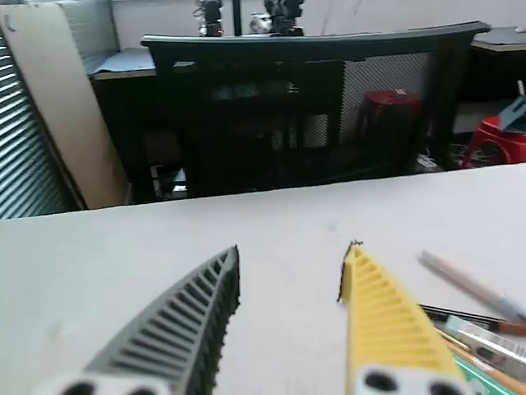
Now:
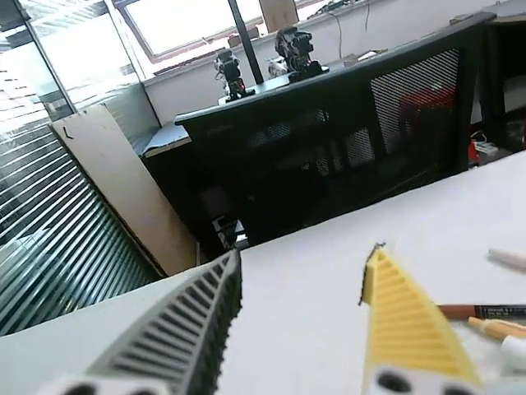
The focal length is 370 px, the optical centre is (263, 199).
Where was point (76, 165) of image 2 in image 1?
[12, 64]
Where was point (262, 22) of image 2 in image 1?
out of view
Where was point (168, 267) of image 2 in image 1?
[91, 199]
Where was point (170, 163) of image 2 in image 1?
[120, 92]
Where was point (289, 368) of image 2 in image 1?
hidden
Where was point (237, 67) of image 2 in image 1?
[220, 9]
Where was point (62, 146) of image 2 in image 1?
[1, 37]
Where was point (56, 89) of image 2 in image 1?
out of view
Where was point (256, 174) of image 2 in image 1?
[211, 126]
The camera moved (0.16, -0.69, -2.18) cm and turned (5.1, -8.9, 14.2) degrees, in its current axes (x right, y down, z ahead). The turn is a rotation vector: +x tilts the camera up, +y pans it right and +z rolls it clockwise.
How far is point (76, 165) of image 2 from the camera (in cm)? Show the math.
In image 1: (12, 64)
Lens distortion: small
With the camera's turn undone = (12, 64) rotated by (-5.1, 8.9, -14.2) degrees = (74, 161)
Parallax in y = 161 - 165 = -4 px, too small to triangulate
Depth by eye ≈ 94.9 cm
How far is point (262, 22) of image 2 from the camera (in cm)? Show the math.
In image 1: out of view, so can't triangulate
Depth by eye ≈ 192.3 cm
